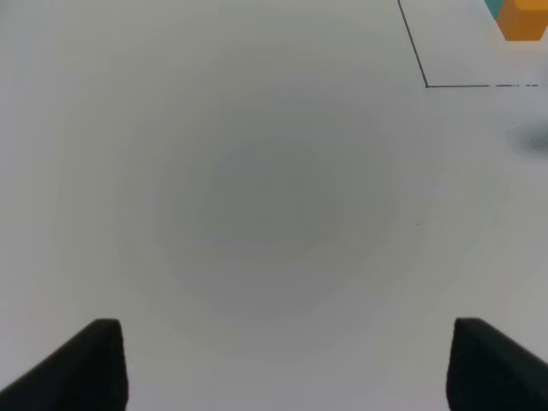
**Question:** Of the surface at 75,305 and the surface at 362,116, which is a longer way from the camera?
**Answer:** the surface at 362,116

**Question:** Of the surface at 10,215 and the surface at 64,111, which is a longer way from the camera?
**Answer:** the surface at 64,111

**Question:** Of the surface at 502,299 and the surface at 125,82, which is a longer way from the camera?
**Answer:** the surface at 125,82

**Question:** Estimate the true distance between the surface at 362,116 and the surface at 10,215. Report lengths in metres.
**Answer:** ~0.322 meters

